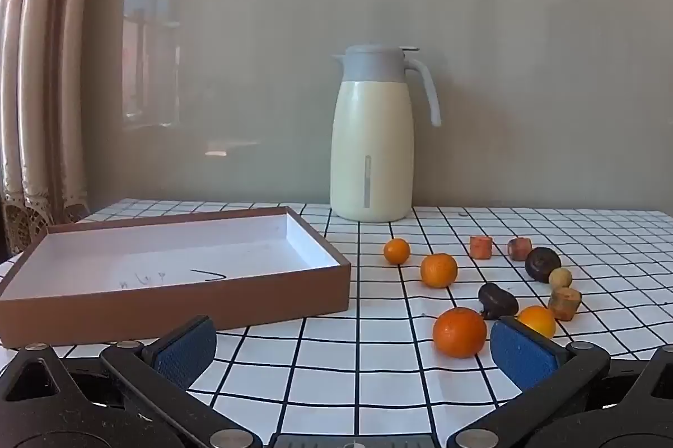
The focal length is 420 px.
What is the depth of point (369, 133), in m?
0.617
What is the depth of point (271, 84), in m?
0.733
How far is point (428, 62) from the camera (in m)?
0.718
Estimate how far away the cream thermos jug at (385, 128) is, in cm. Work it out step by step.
Actual size ≈ 27.4 cm
Edges: (381, 222), (390, 46)
Size in the image = √((390 − 381)² + (222 − 46)²) = 176 px
Distance = focal length × actual size / size in the image = 420 × 27.4 / 176 = 65.4 cm
